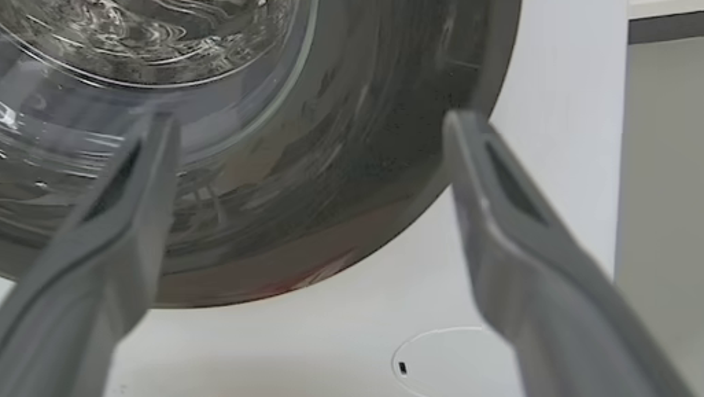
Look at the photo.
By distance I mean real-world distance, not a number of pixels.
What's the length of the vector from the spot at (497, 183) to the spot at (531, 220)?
Approximately 0.8 cm.
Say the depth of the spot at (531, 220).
Approximately 9.1 cm.
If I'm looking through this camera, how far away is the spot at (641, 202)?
Approximately 79.6 cm.
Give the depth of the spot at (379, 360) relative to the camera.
Approximately 59.7 cm.
